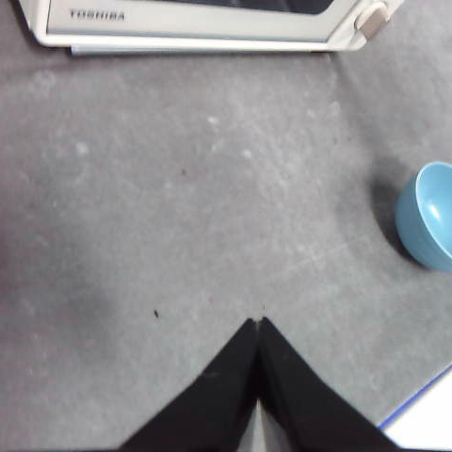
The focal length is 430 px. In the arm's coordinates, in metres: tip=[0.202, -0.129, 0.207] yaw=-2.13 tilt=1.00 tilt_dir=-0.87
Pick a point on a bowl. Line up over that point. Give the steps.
Bowl: pixel (449, 217)
Spot straight below the gripper: (130, 423)
Gap right in the image ≈ 0.324 m
Gap up in the image ≈ 0.233 m
Image right, in the arm's axes = (cos(yaw), sin(yaw)) = (cos(-2.13), sin(-2.13)) = (-0.531, -0.848)
Image up, in the arm's axes = (-sin(yaw), cos(yaw)) = (0.848, -0.531)
Move = gap right × image right + gap up × image up = 0.324 × (-0.531, -0.848) + 0.233 × (0.848, -0.531) = (0.026, -0.398) m
Target = tip + move = (0.202, -0.129) + (0.026, -0.398) = (0.228, -0.527) m
Length of the move = √(0.026² + (-0.398)²) = 0.399 m
Already lined up (within 0.02 m)? 0.399 ≥ 0.02, so no
